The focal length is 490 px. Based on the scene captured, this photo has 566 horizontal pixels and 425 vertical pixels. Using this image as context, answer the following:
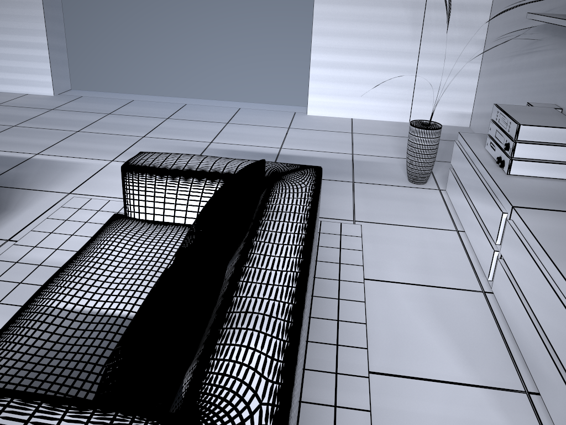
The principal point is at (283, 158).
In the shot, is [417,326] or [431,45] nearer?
[417,326]

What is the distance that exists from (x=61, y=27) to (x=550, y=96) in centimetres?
493

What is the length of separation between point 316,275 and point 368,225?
2.12 feet

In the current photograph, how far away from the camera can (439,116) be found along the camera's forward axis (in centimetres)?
498

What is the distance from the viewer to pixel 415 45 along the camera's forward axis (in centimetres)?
477

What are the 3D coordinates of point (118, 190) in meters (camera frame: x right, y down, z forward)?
(-1.08, 0.21, 3.19)

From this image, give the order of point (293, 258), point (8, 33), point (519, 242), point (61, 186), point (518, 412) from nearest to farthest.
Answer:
point (293, 258), point (518, 412), point (519, 242), point (61, 186), point (8, 33)

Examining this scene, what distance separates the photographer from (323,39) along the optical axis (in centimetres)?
486

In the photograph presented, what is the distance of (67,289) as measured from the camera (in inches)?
66.1

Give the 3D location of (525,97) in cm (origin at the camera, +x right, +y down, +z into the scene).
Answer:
(177, -44, 355)

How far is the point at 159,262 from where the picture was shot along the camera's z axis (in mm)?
1883

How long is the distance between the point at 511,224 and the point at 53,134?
145 inches

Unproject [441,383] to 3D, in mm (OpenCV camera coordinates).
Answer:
(575, 816, 1764)

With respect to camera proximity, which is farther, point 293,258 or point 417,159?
point 417,159

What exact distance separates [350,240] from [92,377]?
163cm

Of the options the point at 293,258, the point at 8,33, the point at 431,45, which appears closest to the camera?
the point at 293,258

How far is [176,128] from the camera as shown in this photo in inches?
178

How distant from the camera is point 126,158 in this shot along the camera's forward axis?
3.74 m

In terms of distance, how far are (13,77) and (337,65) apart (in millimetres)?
3589

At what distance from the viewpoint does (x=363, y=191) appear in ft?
11.0

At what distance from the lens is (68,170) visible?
11.4 ft

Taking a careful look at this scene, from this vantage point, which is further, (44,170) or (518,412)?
(44,170)

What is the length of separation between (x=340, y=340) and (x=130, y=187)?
1107 mm
